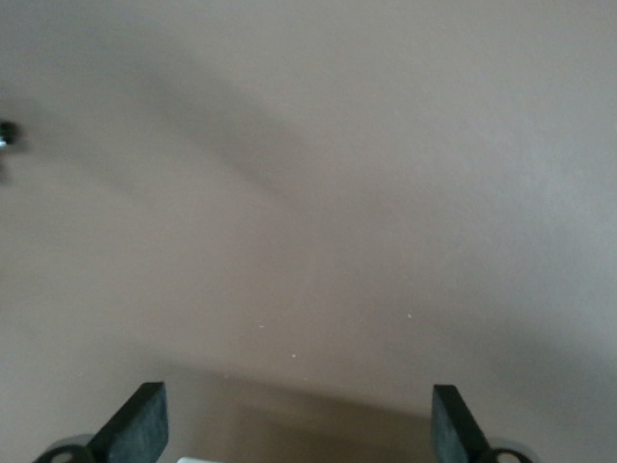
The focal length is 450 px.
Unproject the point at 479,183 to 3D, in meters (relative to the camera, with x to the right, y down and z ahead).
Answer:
(0.114, -0.032, 0.296)

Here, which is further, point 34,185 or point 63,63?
point 34,185

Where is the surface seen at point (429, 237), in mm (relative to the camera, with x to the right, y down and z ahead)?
(85, 4, 312)

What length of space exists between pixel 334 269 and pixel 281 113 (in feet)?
0.38

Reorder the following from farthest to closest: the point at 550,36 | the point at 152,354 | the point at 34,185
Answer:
the point at 152,354 → the point at 34,185 → the point at 550,36

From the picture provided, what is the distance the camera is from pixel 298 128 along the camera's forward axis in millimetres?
291

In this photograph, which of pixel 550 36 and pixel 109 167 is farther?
pixel 109 167

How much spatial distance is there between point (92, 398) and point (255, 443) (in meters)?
0.14

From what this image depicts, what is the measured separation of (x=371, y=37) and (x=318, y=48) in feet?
0.11

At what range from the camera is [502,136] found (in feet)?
0.93

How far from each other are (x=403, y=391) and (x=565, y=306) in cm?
14.1

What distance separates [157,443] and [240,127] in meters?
0.20

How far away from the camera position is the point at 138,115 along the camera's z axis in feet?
0.97

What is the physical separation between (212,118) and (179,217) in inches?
2.89

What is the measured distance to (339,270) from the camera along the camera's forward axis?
1.067 feet

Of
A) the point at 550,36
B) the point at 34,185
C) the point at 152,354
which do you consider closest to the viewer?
the point at 550,36

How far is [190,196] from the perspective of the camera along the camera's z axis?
31.3 cm

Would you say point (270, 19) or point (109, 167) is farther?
point (109, 167)

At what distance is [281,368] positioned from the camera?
1.176 ft

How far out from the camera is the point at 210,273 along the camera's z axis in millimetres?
333

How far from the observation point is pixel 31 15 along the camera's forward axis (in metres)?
0.28

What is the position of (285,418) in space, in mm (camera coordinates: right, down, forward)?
(-19, 158, 377)

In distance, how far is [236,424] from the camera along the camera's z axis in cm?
38.2
